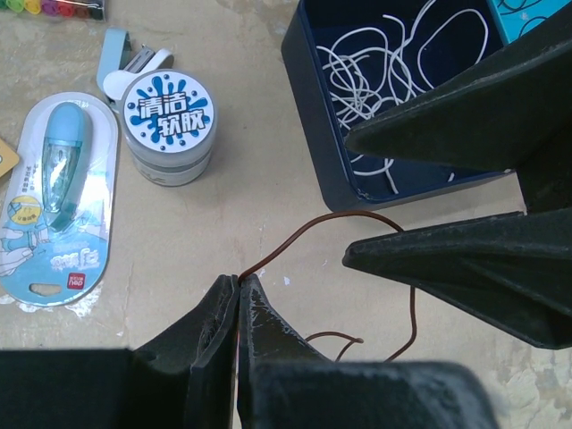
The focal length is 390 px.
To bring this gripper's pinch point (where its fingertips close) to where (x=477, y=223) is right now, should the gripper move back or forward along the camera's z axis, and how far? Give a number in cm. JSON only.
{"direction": "back", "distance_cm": 3.1}

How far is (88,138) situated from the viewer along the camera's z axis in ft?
0.951

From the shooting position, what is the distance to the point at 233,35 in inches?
13.85

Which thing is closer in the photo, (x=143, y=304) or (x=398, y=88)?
(x=143, y=304)

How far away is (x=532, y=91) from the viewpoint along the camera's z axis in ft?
0.450

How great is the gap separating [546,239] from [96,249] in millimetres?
278

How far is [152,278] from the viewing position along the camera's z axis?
29.2 cm

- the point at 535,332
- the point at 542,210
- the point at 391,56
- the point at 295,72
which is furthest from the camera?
the point at 391,56

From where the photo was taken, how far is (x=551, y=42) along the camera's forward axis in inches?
5.01

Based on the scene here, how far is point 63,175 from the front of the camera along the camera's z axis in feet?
0.897

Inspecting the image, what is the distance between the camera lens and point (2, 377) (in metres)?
0.030

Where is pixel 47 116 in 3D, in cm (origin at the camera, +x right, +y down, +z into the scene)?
(-18.7, -7.7, 28.8)

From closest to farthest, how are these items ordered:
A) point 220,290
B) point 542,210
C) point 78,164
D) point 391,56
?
point 220,290 → point 542,210 → point 78,164 → point 391,56

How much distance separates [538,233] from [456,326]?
0.910 feet

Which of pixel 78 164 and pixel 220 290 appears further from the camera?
pixel 78 164

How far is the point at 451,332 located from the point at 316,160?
0.640 feet

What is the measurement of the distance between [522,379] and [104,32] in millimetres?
483

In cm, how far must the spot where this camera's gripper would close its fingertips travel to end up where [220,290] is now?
2.9

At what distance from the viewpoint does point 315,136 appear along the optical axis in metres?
0.329

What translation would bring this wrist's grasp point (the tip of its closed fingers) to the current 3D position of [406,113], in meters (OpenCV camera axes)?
(0.063, -0.064, 0.002)

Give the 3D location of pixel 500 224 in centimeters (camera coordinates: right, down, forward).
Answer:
(6.0, 0.3, 11.2)

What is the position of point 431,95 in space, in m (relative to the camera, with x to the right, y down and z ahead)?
(0.054, -0.044, 0.147)

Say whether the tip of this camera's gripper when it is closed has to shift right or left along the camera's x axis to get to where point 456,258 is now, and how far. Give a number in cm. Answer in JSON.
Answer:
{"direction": "right", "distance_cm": 7.1}

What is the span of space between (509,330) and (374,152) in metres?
0.084

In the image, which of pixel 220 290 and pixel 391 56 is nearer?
pixel 220 290

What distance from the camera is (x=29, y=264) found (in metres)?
0.268

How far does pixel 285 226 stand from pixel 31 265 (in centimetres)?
19.8
